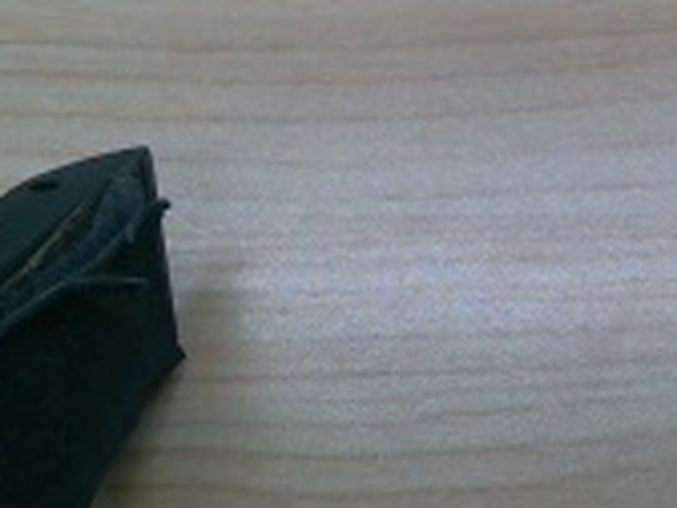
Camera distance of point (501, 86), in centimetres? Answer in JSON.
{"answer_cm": 11}
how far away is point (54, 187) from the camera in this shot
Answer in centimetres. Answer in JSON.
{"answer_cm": 8}
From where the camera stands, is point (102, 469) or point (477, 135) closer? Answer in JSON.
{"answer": "point (102, 469)"}
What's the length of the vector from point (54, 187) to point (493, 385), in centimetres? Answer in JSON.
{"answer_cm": 5}
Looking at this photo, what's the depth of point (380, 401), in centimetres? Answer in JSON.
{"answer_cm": 10}
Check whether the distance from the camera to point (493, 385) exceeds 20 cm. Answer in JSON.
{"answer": false}
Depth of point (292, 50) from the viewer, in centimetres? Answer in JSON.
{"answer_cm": 11}
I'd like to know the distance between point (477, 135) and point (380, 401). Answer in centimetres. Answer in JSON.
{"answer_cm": 3}
